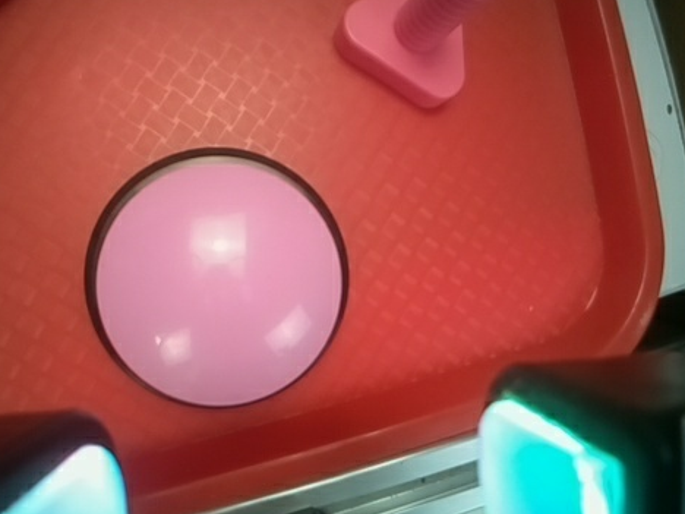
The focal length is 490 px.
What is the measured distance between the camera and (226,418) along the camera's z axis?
165 millimetres

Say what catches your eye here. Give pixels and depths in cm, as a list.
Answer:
- button [218, 280]: 13.2 cm

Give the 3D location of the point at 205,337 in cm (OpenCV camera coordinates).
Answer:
(-3.8, 2.2, 13.2)

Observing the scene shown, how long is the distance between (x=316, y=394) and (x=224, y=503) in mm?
47

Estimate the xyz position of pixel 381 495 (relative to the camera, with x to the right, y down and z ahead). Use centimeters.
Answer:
(1.4, 8.6, 17.2)

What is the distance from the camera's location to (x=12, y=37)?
0.148 meters

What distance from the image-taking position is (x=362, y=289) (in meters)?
0.177

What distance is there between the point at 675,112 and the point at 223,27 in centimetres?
20.0

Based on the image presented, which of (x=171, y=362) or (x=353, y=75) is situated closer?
(x=171, y=362)

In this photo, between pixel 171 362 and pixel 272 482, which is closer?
pixel 171 362

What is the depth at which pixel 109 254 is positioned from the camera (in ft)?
0.418

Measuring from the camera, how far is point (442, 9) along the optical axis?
0.142m

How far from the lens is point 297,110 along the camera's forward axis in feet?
0.562

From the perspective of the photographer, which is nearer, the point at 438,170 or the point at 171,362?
the point at 171,362

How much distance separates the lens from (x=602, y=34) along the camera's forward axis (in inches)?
7.43

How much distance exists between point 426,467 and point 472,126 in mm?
128

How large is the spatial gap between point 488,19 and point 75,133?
15.9 centimetres

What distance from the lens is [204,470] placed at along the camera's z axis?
0.503 ft
